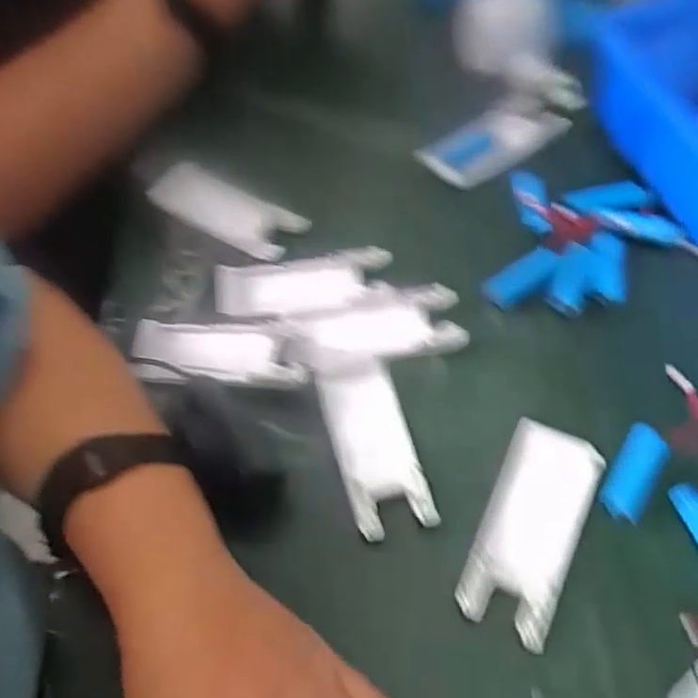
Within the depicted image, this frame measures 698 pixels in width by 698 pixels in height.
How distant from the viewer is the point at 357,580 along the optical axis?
33.8 cm

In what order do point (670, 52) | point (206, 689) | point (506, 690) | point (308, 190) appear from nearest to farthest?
1. point (206, 689)
2. point (506, 690)
3. point (670, 52)
4. point (308, 190)

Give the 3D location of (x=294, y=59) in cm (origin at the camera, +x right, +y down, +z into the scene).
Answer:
(-4.6, -24.6, 57.3)

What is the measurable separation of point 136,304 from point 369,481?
0.193 m

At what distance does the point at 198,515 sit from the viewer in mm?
305

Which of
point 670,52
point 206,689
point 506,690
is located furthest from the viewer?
point 670,52

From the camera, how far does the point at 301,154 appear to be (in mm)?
525

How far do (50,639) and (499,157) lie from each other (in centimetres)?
40.9

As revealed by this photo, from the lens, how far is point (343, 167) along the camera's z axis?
51.4cm

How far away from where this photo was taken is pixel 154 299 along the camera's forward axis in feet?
1.438

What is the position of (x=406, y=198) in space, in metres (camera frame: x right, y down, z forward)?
(0.043, -0.110, 0.495)

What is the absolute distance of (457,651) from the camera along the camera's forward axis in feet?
1.047

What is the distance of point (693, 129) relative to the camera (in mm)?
430

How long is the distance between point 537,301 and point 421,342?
0.079 metres

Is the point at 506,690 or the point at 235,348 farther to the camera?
the point at 235,348

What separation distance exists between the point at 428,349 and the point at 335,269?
0.284ft

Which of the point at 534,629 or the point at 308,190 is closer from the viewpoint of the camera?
the point at 534,629

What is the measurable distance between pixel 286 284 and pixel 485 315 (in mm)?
128

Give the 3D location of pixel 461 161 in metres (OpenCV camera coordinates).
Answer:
(0.080, -0.134, 0.482)

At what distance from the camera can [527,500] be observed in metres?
0.344

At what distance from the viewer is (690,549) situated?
33.2cm

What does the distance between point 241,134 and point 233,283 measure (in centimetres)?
16.1

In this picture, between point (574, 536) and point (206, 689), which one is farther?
point (574, 536)
